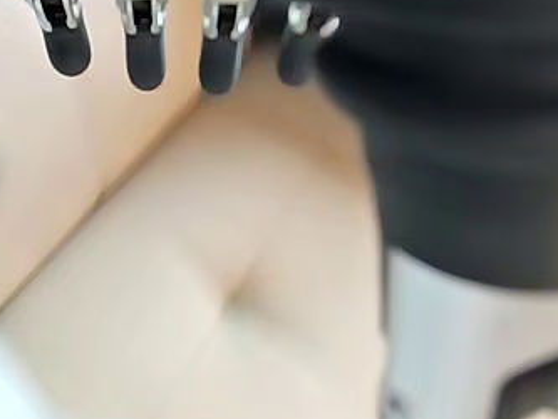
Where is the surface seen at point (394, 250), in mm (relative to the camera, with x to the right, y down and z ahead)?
(14, 5, 68)

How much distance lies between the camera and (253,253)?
54.6 cm

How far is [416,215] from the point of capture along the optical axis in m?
0.06

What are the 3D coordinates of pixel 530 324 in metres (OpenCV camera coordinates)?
(0.027, 0.012, 0.062)

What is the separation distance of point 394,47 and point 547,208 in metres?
0.02

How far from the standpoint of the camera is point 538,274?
0.06m

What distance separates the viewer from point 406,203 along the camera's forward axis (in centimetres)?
6.3

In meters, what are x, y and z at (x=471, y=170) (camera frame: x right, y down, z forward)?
(0.020, -0.004, 0.056)

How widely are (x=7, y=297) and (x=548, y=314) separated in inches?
20.49

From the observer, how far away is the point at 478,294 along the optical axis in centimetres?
6.1

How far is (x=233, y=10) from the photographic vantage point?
152mm

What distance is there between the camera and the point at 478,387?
0.07m

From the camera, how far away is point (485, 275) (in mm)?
60

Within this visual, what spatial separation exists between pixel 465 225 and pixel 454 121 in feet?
0.04

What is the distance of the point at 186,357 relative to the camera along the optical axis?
479mm

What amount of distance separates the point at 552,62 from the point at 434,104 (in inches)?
0.42
